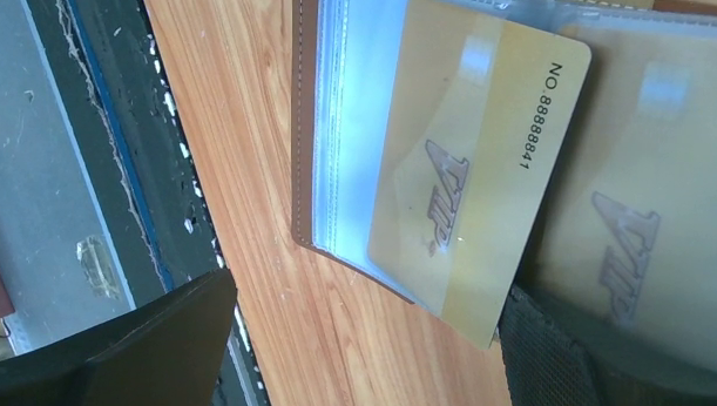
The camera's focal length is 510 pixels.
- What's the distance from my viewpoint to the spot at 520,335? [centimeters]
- Approximately 11.8 centimetres
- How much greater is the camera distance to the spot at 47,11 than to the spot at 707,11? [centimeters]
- Approximately 19.7 centimetres
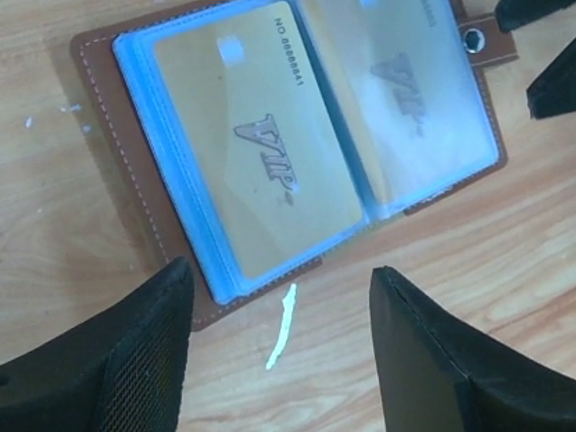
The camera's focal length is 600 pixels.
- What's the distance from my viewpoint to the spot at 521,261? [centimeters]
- Approximately 27.3 centimetres
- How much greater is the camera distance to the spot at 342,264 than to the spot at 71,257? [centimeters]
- Approximately 3.8 centimetres
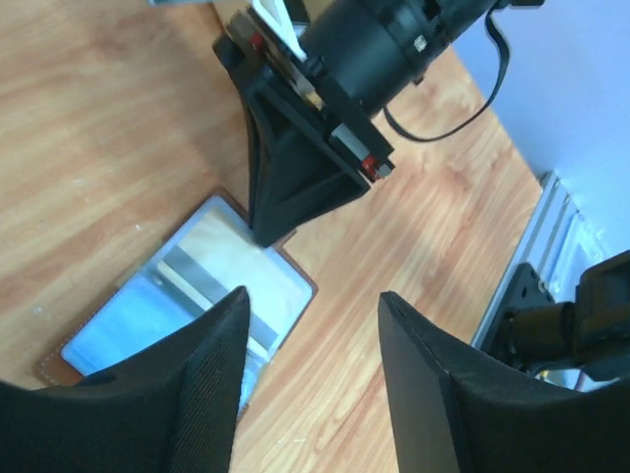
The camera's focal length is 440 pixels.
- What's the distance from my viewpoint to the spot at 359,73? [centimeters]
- Approximately 21.0 centimetres
